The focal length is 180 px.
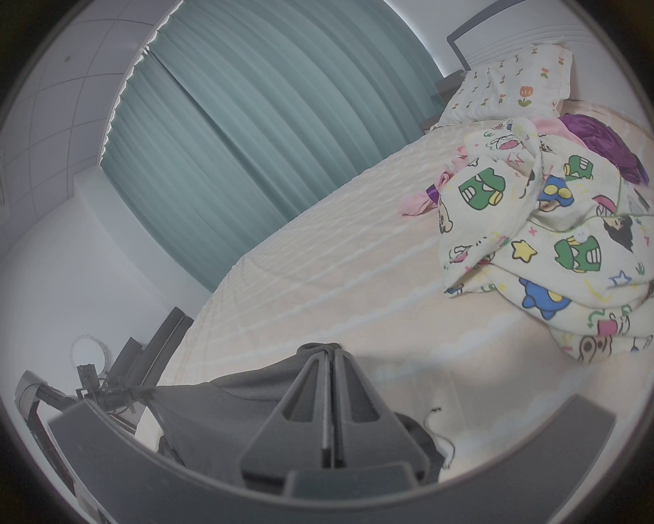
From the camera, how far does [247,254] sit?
1265 millimetres

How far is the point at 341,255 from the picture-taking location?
1.231ft

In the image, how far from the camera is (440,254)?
189 mm

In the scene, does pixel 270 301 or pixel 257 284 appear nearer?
pixel 270 301

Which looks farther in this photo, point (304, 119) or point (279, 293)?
point (304, 119)

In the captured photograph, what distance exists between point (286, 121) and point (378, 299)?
1371 mm

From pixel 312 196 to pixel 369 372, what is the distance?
4.485ft

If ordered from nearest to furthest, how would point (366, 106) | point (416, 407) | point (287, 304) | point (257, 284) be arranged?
1. point (416, 407)
2. point (287, 304)
3. point (257, 284)
4. point (366, 106)

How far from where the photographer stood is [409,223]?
0.303 m

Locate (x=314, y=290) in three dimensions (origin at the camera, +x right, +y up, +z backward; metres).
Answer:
(-0.023, -0.055, -0.337)

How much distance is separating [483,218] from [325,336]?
0.229 metres

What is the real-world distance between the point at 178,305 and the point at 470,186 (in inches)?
104.66

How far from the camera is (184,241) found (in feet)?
5.590

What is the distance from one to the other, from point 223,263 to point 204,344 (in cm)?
160.6

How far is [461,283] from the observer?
0.145 meters

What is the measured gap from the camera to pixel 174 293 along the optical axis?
1786 millimetres

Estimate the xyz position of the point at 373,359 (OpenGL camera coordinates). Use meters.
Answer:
(0.049, -0.102, -0.168)

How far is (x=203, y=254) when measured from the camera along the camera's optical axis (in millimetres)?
1806

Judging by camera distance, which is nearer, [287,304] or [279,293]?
[287,304]

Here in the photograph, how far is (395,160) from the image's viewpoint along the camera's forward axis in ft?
2.257

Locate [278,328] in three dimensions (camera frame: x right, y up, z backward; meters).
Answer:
(-0.092, -0.126, -0.318)

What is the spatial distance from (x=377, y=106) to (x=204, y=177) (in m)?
1.509

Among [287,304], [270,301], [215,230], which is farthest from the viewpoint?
[215,230]
